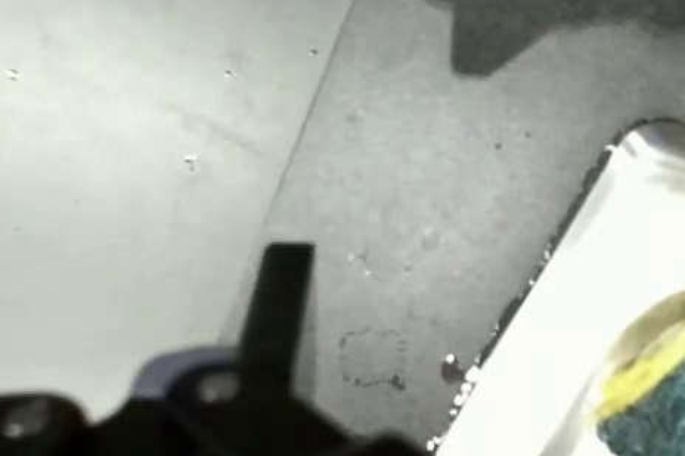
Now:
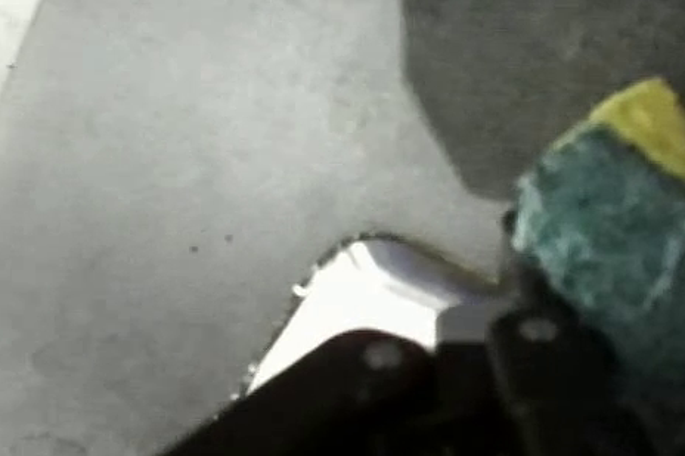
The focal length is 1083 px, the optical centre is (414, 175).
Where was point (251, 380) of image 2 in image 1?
[549, 259]
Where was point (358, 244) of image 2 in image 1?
[640, 128]
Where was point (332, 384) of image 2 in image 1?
on the gripper
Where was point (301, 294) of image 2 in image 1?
[592, 178]
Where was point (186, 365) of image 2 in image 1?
[491, 254]
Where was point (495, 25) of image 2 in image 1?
out of view
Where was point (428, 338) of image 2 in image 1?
out of view
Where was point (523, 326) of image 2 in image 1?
on the gripper
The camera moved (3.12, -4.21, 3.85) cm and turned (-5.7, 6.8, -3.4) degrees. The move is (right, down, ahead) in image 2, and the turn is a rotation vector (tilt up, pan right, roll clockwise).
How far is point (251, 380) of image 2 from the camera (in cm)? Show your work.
In image 1: (549, 259)
Lens distortion: small
Without the rotation = (549, 259) rotated by (5.7, -6.8, 3.4) degrees = (418, 155)
Parallax in y = 155 - 380 = -225 px
Pixels from centre = 155 - 175 = -20 px
Depth = (focal length * move down - pixels from centre * move ahead) / parallax = (1083 * (-4.21) - (-20) * 3.85) / (-225) = (-4559.43 - (-77)) / (-225) = -4482.43 / (-225) = 19.9 cm
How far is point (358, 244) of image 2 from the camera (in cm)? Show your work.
In image 1: (640, 128)
Lens distortion: small
Without the rotation = (640, 128) rotated by (5.7, -6.8, 3.4) degrees = (515, 31)
Parallax in y = 31 - 244 = -213 px
Pixels from centre = 31 - 175 = -144 px
Depth = (focal length * move down - pixels from centre * move ahead) / parallax = (1083 * (-4.21) - (-144) * 3.85) / (-213) = (-4559.43 - (-554.4)) / (-213) = -4005.03 / (-213) = 18.8 cm
